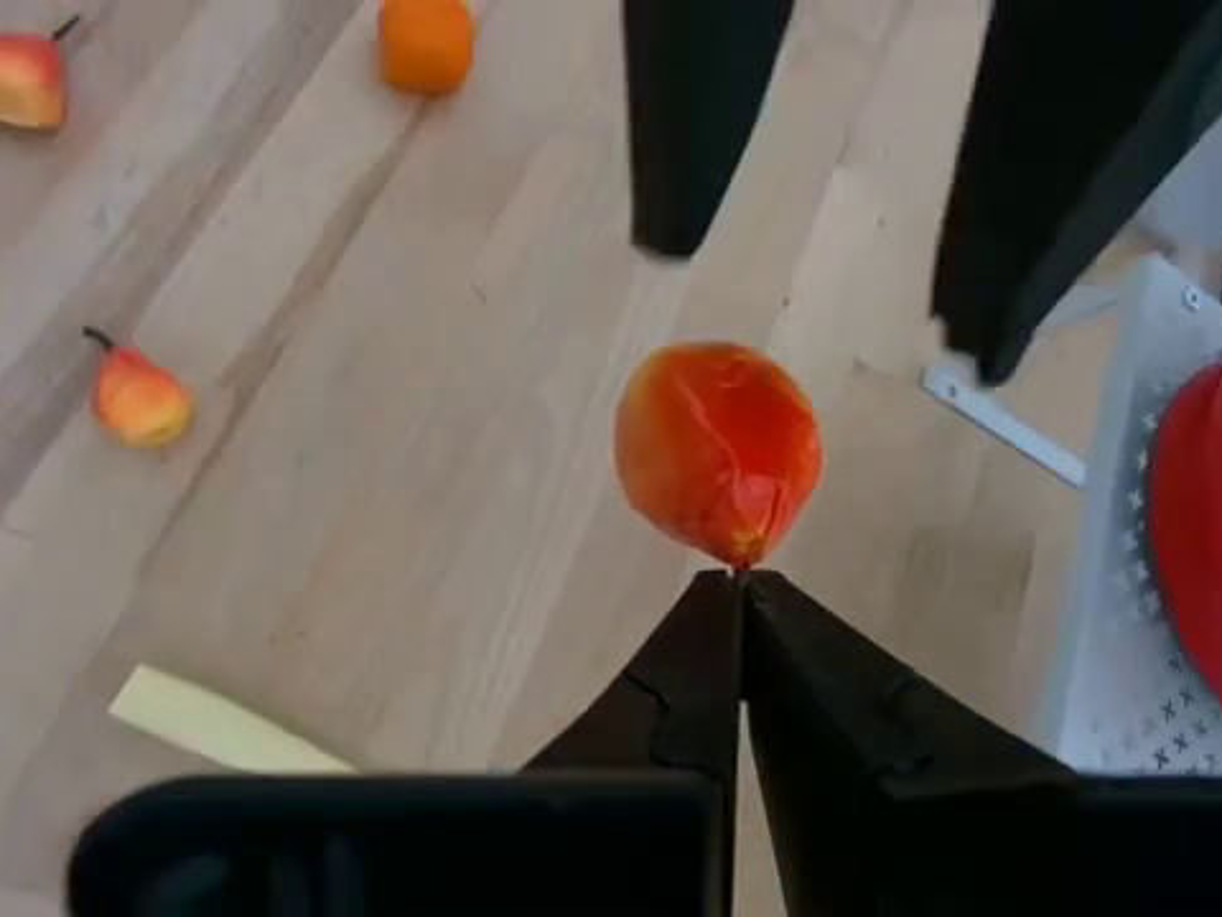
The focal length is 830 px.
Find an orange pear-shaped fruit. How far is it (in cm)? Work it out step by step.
Position in the image: (719, 459)
Edges: (626, 389), (806, 500)
Size in the image = sqrt((806 - 626)^2 + (500 - 389)^2) = 211 px
Physical size ≈ 2.9 cm
Distance = focal length * physical size / size in the image = 830 * 2.9 / 211 = 11.4 cm
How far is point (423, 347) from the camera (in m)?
0.337
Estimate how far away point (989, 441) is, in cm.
45.2
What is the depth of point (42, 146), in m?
0.296
